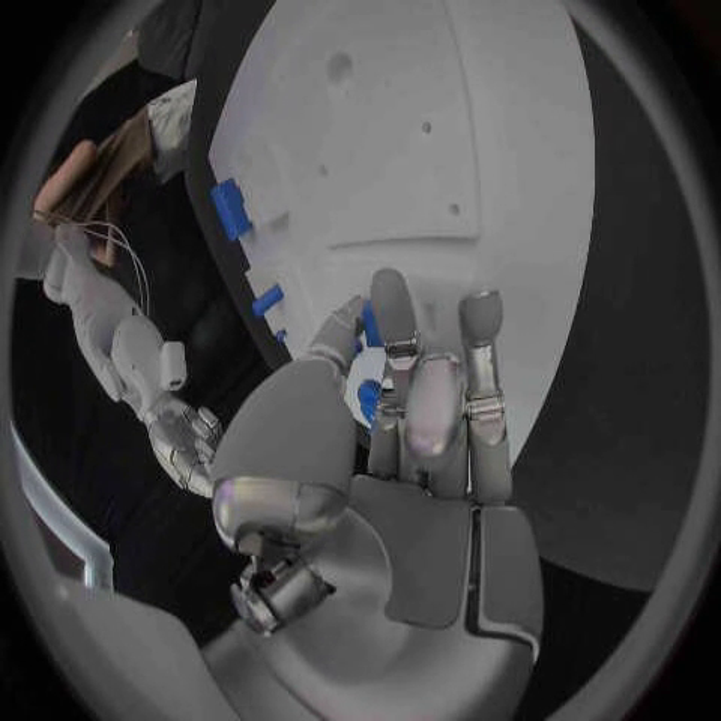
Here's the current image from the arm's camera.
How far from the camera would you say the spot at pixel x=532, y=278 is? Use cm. 7.8 centimetres.
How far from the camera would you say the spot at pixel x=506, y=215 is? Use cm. 7.2 centimetres.
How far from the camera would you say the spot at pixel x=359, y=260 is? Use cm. 13.6 centimetres.
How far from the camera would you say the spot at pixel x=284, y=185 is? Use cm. 13.8 centimetres.
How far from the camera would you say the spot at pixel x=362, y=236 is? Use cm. 12.0 centimetres.
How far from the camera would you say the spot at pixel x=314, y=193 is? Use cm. 12.5 centimetres.
